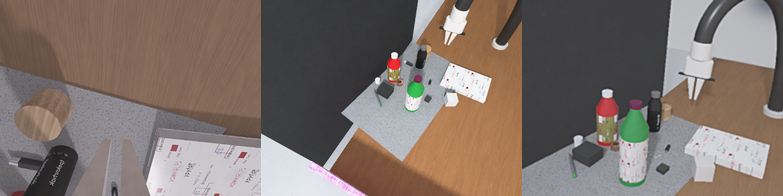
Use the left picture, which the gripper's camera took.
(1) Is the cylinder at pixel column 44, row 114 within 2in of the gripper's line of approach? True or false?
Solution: False.
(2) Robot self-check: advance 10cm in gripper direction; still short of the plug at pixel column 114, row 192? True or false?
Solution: False.
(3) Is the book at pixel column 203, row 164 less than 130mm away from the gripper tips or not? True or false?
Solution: False.
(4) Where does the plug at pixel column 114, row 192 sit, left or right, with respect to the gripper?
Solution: Left.
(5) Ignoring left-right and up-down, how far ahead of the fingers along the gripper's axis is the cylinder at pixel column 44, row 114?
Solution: 4.7cm.
